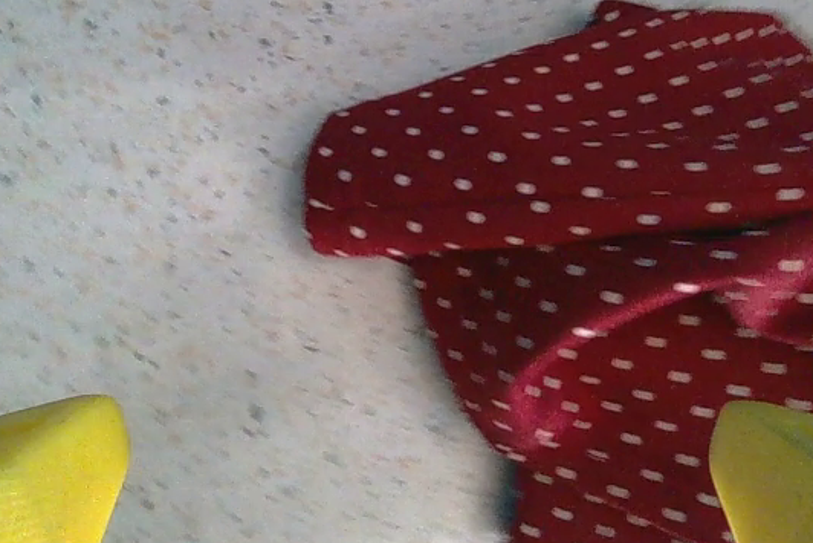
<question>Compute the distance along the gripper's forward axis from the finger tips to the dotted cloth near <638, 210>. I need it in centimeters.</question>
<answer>7.5</answer>
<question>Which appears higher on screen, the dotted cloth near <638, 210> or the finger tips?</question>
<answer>the dotted cloth near <638, 210></answer>
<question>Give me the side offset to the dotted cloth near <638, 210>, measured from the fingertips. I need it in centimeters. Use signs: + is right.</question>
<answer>5.9</answer>
